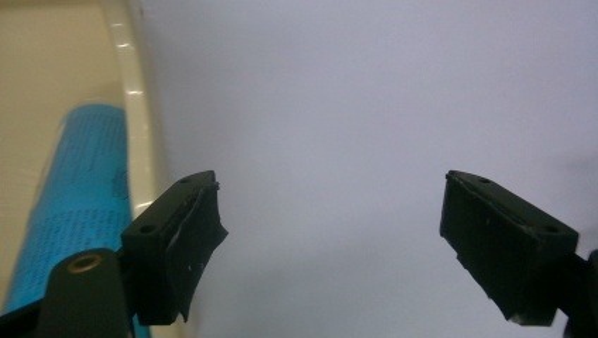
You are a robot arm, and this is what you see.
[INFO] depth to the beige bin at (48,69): 26 cm
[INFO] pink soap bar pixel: not in view
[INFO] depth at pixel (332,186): 31 cm
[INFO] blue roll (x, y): (78,204)
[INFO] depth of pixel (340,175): 31 cm
